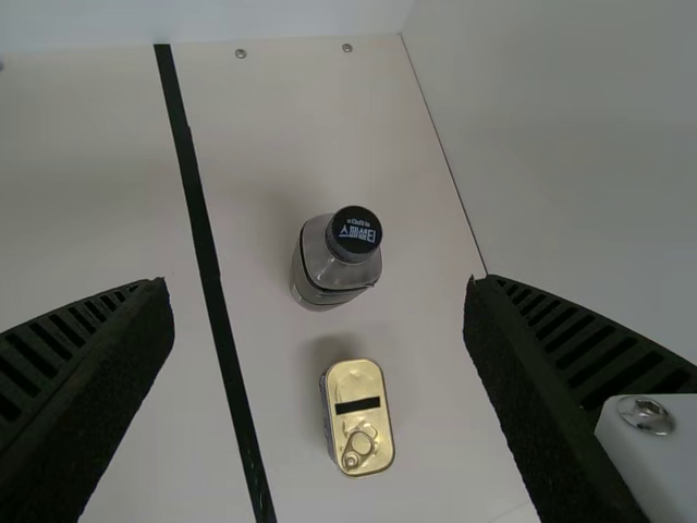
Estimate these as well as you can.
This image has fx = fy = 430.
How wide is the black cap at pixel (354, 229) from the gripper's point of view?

4.1 centimetres

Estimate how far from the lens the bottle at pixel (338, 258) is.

31.7 centimetres

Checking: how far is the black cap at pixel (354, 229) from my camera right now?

31.0 centimetres

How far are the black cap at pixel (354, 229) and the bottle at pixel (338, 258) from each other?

2.5 centimetres

